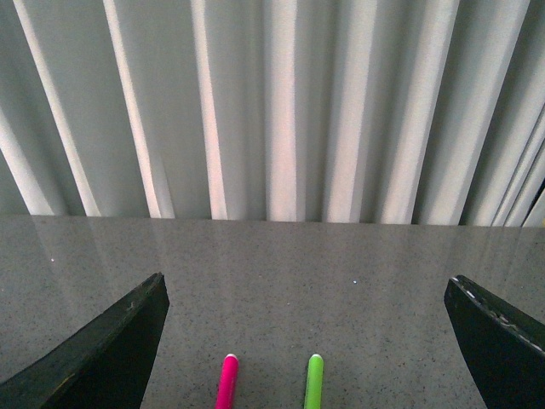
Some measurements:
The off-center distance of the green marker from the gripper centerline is 0.03 metres to the right.
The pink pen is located 0.31 metres from the end effector's fingertips.
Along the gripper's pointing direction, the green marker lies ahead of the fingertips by 0.13 metres.
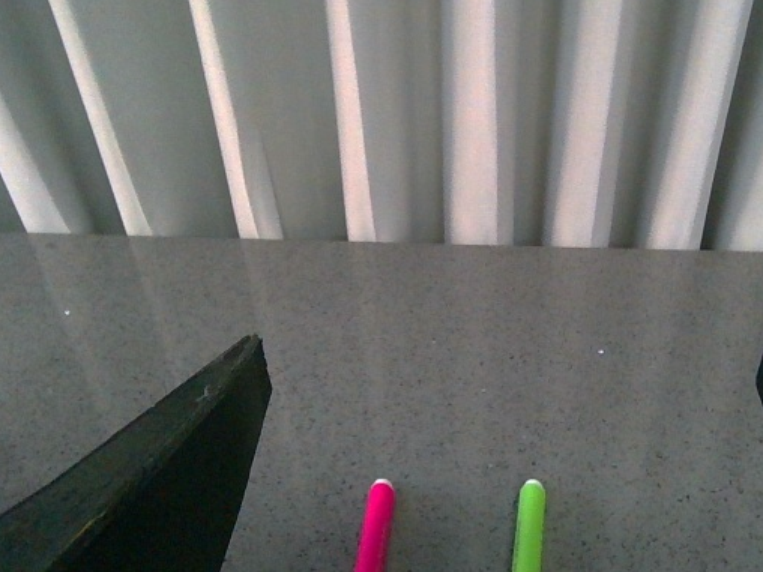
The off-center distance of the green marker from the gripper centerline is 0.04 metres to the right.
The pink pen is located 0.30 metres from the end effector's fingertips.
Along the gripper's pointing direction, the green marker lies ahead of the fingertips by 0.14 metres.
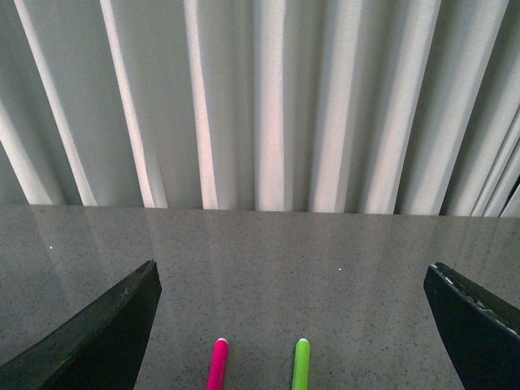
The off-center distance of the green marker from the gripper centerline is 0.04 metres to the right.
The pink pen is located 0.30 metres from the end effector's fingertips.
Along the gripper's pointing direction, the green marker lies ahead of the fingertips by 0.13 metres.
